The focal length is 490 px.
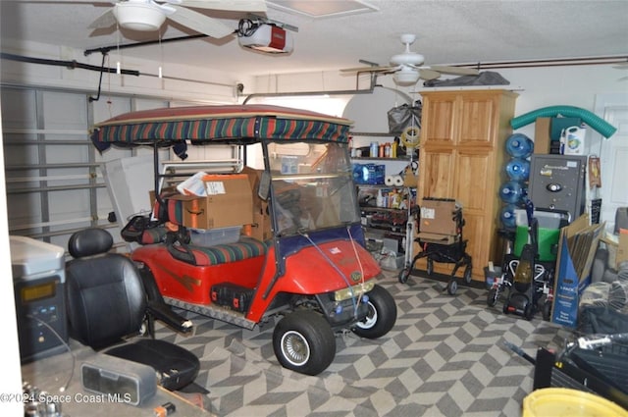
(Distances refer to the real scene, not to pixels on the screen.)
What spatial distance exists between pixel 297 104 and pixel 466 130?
11.3 feet

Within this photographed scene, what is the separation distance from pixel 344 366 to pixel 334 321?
0.40m

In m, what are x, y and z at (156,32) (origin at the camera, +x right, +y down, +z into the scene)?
(-1.69, -1.88, 5.25)

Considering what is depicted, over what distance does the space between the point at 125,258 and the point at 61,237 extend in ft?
13.4

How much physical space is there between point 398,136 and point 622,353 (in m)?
5.12

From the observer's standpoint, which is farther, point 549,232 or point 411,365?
point 549,232

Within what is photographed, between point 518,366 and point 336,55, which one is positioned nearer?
point 518,366

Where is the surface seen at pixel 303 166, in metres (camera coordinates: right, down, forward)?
(-0.09, -0.37, 4.35)

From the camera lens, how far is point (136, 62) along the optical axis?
7.18 metres

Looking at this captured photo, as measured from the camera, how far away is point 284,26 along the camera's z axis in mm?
4711

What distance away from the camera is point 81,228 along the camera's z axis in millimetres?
6789

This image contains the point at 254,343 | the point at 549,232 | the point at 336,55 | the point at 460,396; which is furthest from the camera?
the point at 336,55

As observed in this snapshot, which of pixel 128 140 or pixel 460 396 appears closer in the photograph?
pixel 460 396

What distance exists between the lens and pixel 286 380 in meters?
3.76

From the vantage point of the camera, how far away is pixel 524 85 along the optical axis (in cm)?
656

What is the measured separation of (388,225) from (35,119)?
491 cm

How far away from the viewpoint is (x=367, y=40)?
5371 millimetres

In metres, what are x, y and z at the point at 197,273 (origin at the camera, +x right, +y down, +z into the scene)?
(-1.06, 0.59, 4.46)

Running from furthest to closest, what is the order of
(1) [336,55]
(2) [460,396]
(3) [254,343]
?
(1) [336,55]
(3) [254,343]
(2) [460,396]

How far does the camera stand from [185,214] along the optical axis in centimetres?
473

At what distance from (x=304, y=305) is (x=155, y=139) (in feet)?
7.00

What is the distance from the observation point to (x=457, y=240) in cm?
612

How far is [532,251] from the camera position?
5094 mm
